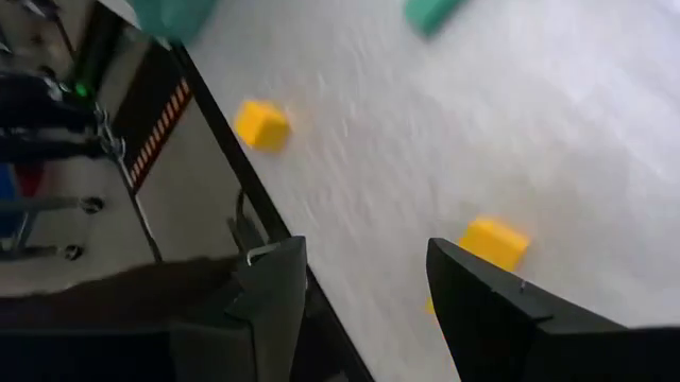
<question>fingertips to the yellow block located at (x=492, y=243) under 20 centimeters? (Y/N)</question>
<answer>Y</answer>
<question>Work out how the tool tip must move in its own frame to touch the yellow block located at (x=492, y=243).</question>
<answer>7.2 centimeters to the right, then 3.6 centimeters down, then 6.8 centimeters forward</answer>
